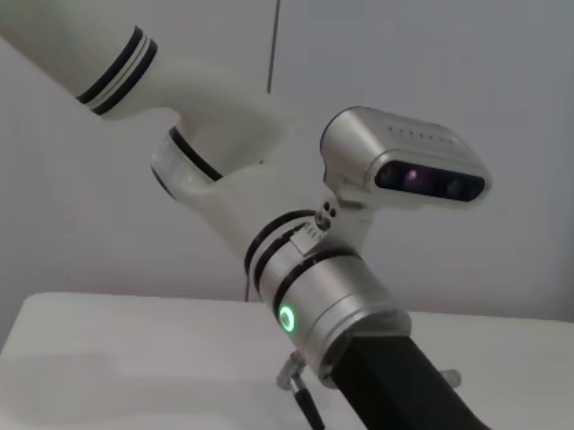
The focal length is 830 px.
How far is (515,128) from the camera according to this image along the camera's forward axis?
84.7cm

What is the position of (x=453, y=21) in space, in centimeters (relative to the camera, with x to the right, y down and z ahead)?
(16.2, -18.8, 80.2)

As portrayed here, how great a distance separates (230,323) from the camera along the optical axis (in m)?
0.761

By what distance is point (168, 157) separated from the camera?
50.7cm

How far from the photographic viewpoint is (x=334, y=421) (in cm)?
60.9

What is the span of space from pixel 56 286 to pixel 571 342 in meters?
0.515

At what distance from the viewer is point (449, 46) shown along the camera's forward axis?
0.810 metres

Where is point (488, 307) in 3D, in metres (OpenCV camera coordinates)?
(0.214, 0.098, 0.897)

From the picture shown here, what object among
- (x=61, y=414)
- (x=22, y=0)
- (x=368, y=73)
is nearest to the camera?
(x=22, y=0)

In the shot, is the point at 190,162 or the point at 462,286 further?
the point at 462,286

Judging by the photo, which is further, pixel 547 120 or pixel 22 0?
pixel 547 120

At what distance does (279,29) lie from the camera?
2.556ft

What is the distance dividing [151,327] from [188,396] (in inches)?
4.95

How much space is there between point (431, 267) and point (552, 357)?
0.148m

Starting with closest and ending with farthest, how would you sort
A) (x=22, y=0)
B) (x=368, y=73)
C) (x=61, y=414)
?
(x=22, y=0) → (x=61, y=414) → (x=368, y=73)

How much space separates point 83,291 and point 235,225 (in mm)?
391

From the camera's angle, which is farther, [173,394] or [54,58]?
[173,394]

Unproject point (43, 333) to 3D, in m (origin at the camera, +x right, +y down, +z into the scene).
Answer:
(-0.202, 0.098, 0.695)

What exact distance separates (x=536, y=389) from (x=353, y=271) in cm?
34.6

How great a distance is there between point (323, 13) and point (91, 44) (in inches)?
15.16

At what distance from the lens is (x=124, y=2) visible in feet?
2.468

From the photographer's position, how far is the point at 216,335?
0.731 meters

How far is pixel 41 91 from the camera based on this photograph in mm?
766
